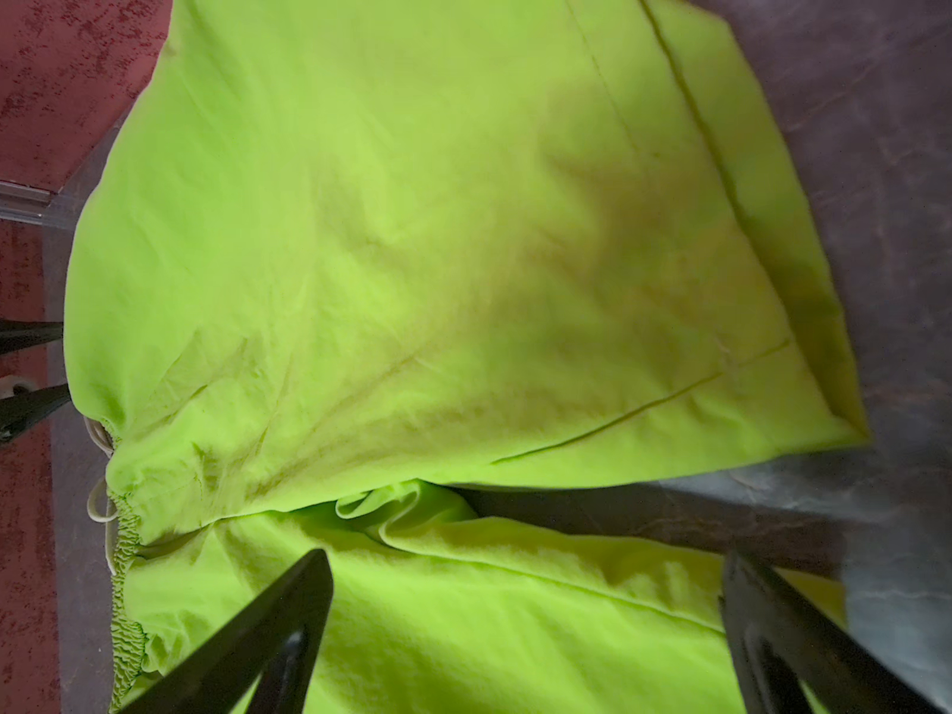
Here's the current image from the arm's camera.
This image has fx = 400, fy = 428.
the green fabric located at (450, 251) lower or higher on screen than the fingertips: higher
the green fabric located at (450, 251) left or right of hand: left
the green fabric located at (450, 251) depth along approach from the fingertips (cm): 10.3
